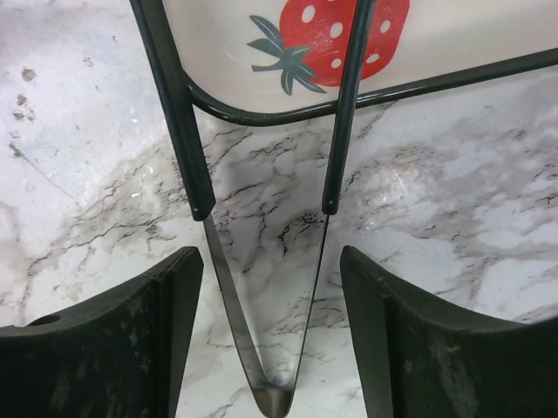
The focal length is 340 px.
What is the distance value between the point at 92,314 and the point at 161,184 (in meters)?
0.090

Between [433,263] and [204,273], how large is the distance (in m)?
0.111

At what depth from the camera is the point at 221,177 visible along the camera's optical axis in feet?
0.513

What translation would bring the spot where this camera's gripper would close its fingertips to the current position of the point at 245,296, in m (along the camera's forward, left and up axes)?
(0.021, 0.012, -0.023)

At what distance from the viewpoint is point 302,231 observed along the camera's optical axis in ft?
0.527

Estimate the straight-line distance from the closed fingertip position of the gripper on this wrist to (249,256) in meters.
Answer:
0.019

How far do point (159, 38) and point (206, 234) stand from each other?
8.5cm

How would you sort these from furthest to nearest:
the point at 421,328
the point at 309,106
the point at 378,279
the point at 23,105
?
1. the point at 23,105
2. the point at 309,106
3. the point at 378,279
4. the point at 421,328

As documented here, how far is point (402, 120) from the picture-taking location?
0.146 m

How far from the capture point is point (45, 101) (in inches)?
5.99

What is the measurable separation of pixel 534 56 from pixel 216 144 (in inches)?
4.99

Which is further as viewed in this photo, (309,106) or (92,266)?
(92,266)

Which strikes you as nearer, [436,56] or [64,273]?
[436,56]

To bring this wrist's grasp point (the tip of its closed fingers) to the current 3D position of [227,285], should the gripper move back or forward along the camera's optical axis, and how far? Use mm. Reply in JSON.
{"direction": "forward", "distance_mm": 20}

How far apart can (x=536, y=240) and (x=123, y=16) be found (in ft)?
0.683

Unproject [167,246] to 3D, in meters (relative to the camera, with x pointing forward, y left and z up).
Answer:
(0.166, 0.055, -0.017)

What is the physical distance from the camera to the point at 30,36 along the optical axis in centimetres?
14.6

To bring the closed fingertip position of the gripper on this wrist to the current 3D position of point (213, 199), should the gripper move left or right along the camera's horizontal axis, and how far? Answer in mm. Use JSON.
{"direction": "left", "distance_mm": 21}

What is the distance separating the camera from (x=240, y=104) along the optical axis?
0.137m

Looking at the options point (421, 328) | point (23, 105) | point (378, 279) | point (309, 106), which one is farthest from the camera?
point (23, 105)

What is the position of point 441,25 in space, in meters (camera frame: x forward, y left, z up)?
(0.133, -0.063, 0.073)

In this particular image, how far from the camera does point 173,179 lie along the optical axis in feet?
0.518

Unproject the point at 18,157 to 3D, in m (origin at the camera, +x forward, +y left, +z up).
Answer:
(0.159, 0.124, 0.026)

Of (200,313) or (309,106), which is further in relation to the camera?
(200,313)

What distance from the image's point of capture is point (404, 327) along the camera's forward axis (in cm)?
7.2

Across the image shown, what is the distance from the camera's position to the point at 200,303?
0.173 m
